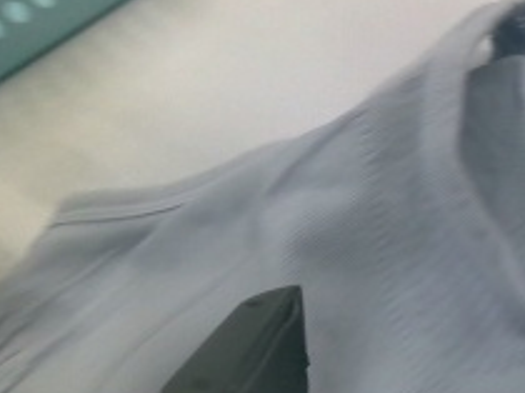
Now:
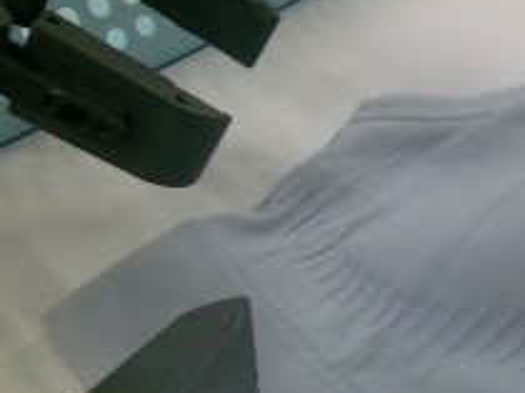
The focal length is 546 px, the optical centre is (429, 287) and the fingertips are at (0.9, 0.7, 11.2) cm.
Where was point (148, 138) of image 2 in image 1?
out of view
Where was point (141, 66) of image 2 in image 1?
out of view
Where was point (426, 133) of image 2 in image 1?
[121, 236]
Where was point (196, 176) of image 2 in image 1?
out of view
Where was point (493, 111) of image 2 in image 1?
[185, 203]
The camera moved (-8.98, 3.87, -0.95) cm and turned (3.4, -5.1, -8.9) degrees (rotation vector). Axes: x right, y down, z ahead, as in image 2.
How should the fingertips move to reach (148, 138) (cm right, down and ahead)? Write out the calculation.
In image 1: out of view, so can't triangulate
Estimated depth: about 12.5 cm
Right of the camera = (x - centre x) * depth / focal length = (148 - 429) * 12.5 / 546 = -6.4 cm
Down from the camera = (y - centre y) * depth / focal length = (138 - 287) * 12.5 / 546 = -3.4 cm
Offset = (right, down, depth) - fingertips = (-6.4, -3.4, 12.5) - (0.9, 0.7, 11.2) = (-7.3, -4.1, 1.3) cm
Between the fingers? no
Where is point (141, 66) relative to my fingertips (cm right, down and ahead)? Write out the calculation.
In image 1: out of view, so can't triangulate
Estimated depth: about 12.8 cm
Right of the camera = (x - centre x) * depth / focal length = (141 - 429) * 12.8 / 546 = -6.8 cm
Down from the camera = (y - centre y) * depth / focal length = (66 - 287) * 12.8 / 546 = -5.2 cm
Offset = (right, down, depth) - fingertips = (-6.8, -5.2, 12.8) - (0.9, 0.7, 11.2) = (-7.7, -5.9, 1.6) cm
Between the fingers? no
